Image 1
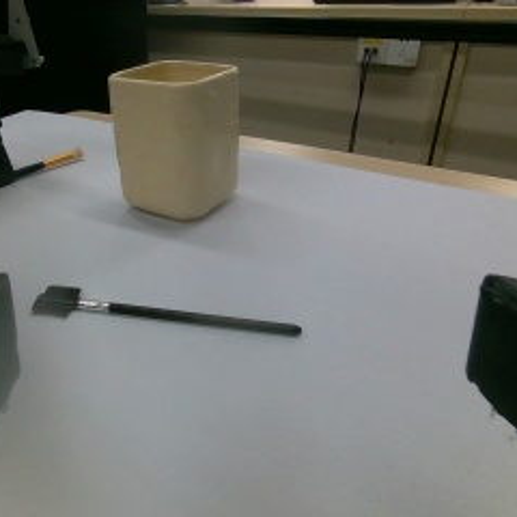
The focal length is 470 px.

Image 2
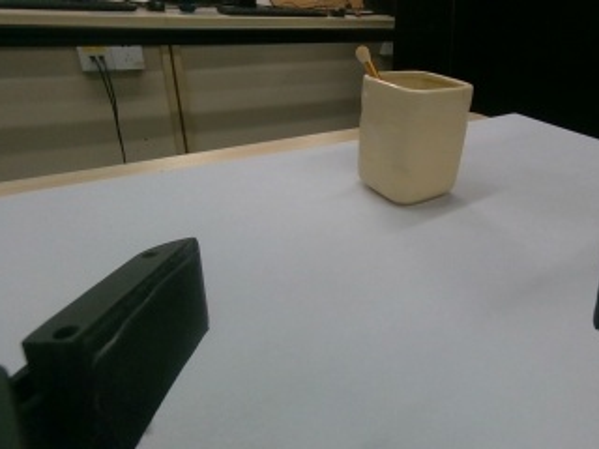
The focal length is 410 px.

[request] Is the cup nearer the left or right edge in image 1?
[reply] left
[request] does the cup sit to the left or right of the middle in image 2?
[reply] right
